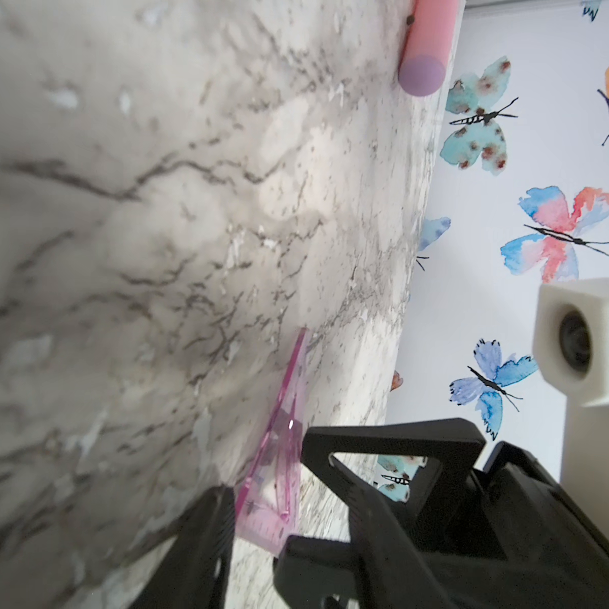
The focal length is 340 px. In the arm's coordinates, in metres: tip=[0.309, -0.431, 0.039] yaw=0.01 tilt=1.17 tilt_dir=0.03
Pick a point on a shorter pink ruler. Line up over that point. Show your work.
Shorter pink ruler: pixel (267, 504)
Going straight down, the gripper lands at: (224, 477)
Error right in the image ≈ 0.021 m
Error up in the image ≈ -0.035 m
Image right, in the arm's axes = (cos(yaw), sin(yaw)) = (cos(0.01), sin(0.01)) = (1.000, 0.010)
Image up, in the arm's axes = (-sin(yaw), cos(yaw)) = (-0.010, 1.000)
Move = error right * image right + error up * image up = 0.021 * (1.000, 0.010) + (-0.035) * (-0.010, 1.000) = (0.021, -0.035) m
New position = tip + move = (0.309, -0.431) + (0.021, -0.035) = (0.330, -0.466) m
Distance to move = sqrt(0.021^2 + (-0.035)^2) = 0.041 m
Already lined up (within 0.02 m)? 0.041 >= 0.02, so no
